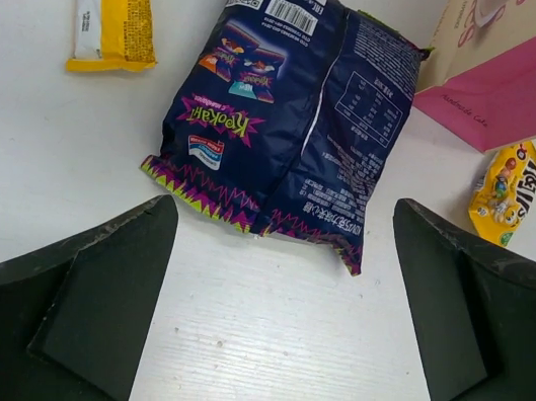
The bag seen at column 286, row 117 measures 7 inches across.
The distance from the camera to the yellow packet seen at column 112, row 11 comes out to 11 inches.
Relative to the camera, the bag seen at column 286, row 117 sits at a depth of 11 inches.
